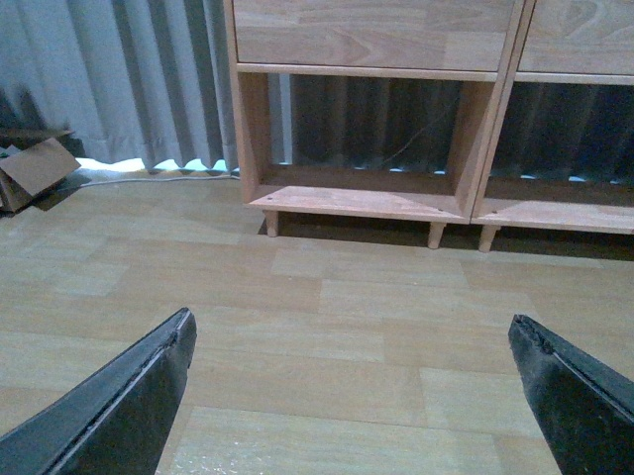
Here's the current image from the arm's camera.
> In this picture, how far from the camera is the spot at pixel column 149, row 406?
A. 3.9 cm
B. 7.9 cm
B
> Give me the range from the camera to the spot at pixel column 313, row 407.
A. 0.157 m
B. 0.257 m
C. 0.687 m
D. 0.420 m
C
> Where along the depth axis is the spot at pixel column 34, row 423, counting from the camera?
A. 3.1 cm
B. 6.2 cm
B
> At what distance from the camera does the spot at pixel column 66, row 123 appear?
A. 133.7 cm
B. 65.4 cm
A
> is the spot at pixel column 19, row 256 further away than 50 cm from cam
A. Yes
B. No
A
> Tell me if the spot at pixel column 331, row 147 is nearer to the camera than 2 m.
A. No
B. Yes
B
